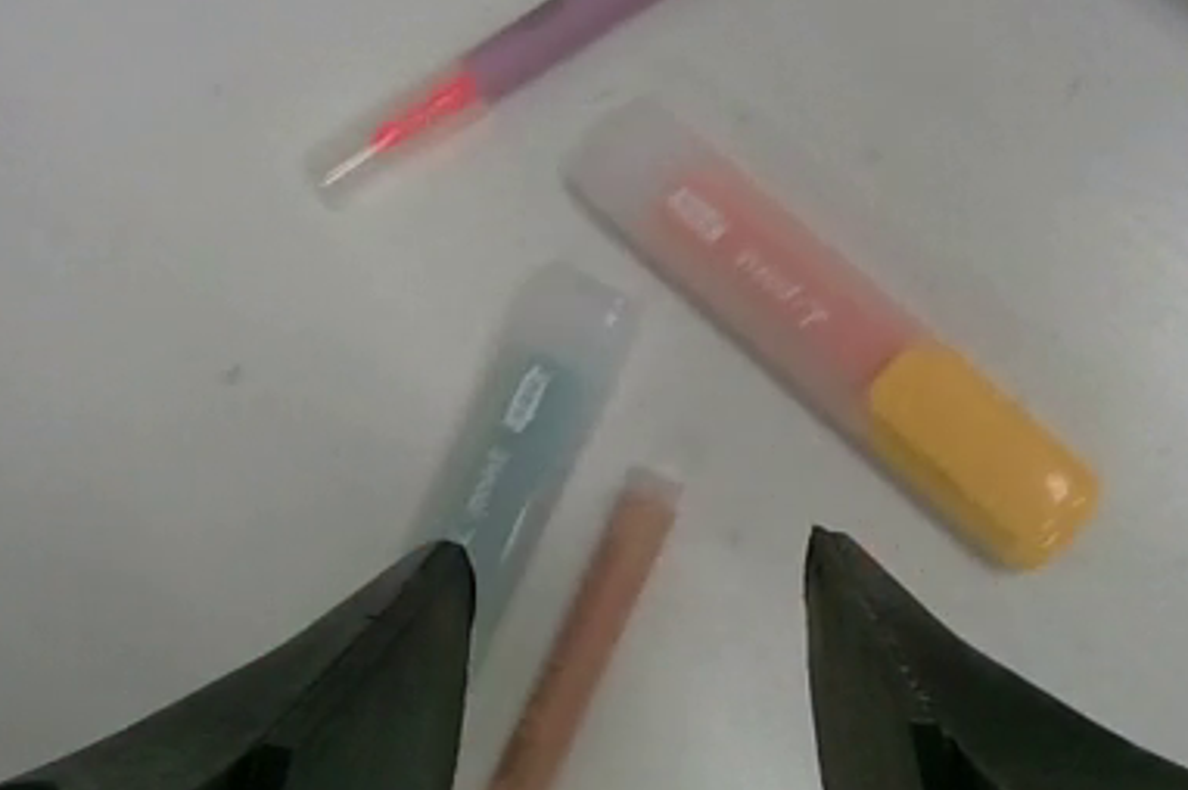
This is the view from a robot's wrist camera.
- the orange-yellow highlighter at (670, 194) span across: 0.025 meters.
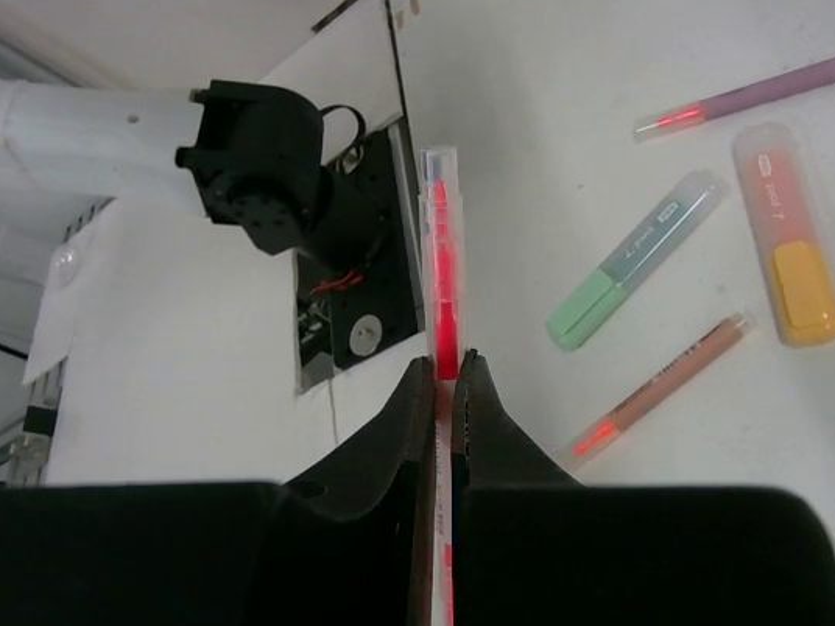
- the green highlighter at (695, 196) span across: 0.022 meters.
